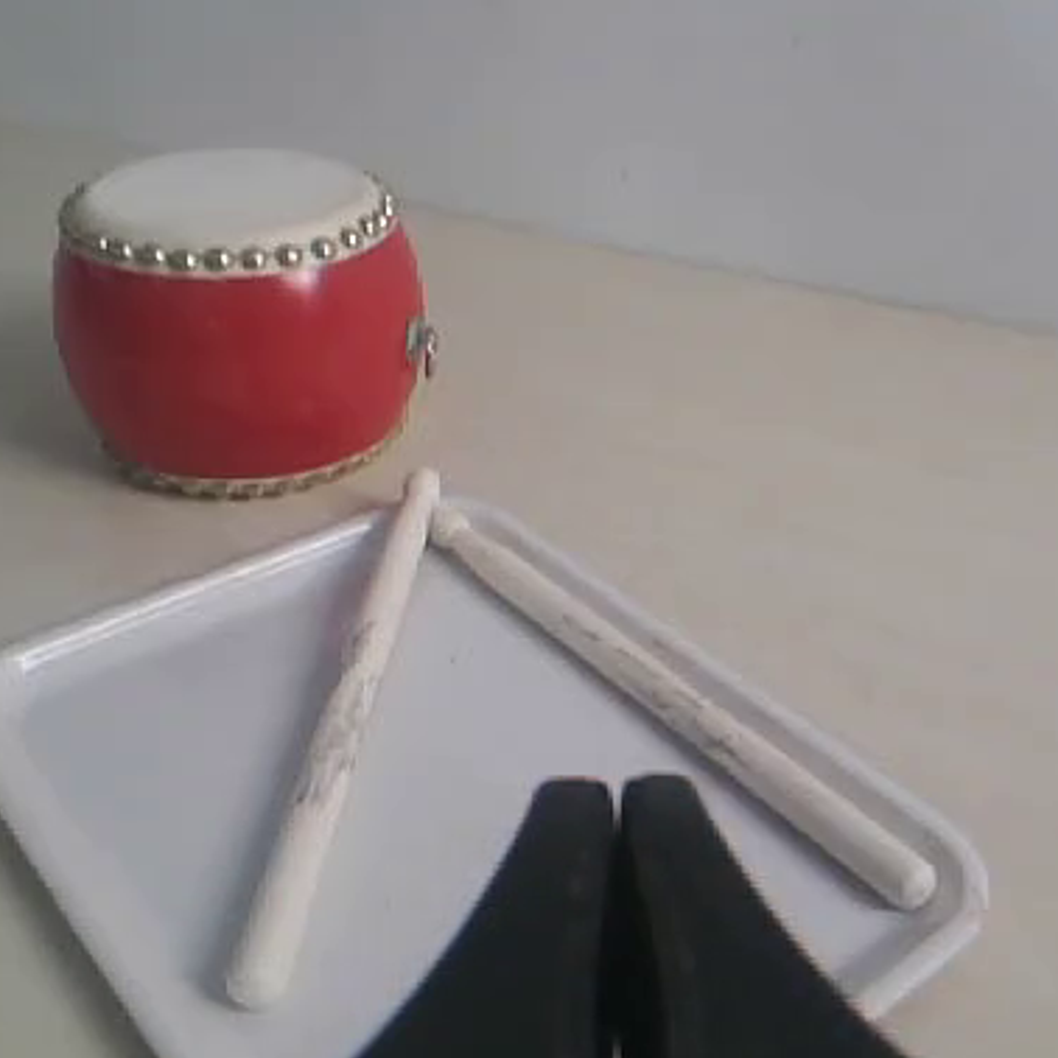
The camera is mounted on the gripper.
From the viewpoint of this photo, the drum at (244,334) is 49 cm away.
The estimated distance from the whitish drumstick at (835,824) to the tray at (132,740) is 20 cm.
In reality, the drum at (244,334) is 13 cm wide.
